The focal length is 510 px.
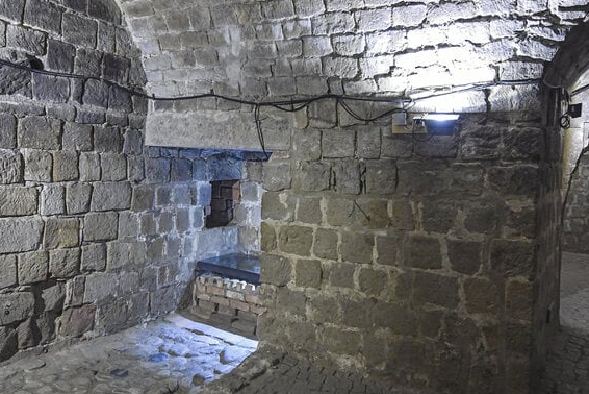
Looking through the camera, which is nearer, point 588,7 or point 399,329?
point 588,7

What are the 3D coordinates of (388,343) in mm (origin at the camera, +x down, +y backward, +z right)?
(1179, -4023, 764)

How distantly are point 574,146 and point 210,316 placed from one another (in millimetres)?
6031

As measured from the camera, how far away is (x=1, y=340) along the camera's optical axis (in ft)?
15.0

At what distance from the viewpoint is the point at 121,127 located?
5.36 metres

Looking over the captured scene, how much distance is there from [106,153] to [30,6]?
4.64 feet

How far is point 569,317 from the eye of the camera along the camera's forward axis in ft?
18.8

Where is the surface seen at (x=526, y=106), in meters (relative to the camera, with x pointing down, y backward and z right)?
(-0.61, -3.38, 1.58)

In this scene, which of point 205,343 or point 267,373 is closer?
point 267,373

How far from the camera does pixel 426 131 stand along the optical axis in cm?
377

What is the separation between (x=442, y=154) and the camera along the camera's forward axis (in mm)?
3717

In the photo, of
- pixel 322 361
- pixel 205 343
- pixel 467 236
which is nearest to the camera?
pixel 467 236

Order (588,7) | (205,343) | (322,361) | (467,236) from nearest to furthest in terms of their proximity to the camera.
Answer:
(588,7)
(467,236)
(322,361)
(205,343)

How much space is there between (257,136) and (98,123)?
1604mm

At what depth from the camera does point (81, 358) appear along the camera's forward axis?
4.85 metres

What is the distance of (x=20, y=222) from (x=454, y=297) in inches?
145

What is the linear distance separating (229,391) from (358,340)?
1100 millimetres

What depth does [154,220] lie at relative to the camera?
585 cm

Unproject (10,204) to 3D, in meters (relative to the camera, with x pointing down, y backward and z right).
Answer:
(0.07, -4.52, -2.36)

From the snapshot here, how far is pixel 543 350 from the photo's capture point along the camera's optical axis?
403 cm

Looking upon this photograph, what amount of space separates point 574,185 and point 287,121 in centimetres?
767

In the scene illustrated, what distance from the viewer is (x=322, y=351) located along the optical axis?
4379 millimetres

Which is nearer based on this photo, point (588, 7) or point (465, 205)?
point (588, 7)
